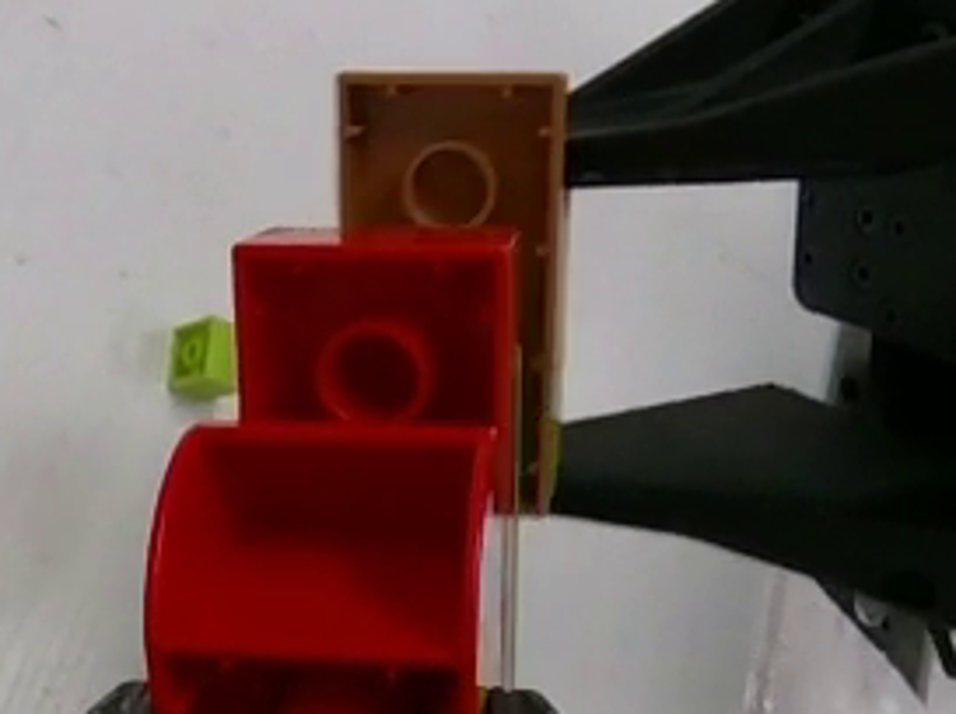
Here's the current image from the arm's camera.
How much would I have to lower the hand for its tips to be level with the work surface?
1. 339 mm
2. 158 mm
2
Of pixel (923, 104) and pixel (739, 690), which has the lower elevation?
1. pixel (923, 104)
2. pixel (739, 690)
2
